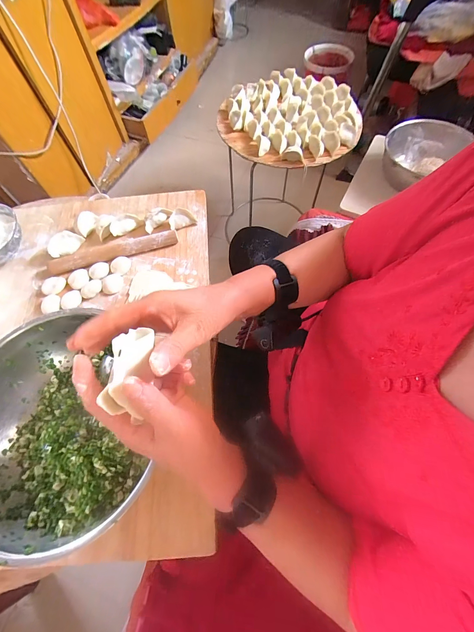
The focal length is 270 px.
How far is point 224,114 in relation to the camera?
82.0 cm

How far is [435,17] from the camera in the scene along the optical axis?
89.2 cm

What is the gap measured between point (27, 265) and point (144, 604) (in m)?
0.629

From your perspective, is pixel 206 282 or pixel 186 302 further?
pixel 206 282

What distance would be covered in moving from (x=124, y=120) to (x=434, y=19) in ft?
4.162

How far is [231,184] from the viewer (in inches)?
53.96

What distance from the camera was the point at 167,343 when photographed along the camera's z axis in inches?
8.65

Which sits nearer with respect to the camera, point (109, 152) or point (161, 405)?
point (161, 405)

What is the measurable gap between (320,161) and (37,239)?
0.721m

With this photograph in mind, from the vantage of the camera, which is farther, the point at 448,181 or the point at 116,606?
the point at 116,606

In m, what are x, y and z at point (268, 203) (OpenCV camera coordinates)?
(0.151, -0.534, 1.275)

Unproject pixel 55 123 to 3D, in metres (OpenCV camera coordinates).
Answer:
(-0.655, -0.699, 0.970)

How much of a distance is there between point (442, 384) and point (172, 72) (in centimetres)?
190.8

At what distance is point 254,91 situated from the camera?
81.2cm

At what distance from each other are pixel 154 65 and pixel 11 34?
0.783m

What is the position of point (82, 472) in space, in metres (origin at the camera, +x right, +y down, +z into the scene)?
(-0.179, 0.180, 0.311)

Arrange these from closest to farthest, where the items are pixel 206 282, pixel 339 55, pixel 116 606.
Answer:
1. pixel 206 282
2. pixel 116 606
3. pixel 339 55

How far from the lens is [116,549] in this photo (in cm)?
33.4

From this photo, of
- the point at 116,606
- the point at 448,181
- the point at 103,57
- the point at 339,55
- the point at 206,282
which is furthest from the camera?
the point at 339,55

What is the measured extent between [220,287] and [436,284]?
0.603 feet

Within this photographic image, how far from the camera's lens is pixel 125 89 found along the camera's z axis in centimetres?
124.4

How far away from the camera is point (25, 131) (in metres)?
0.926

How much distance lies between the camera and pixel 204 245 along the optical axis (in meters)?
0.537
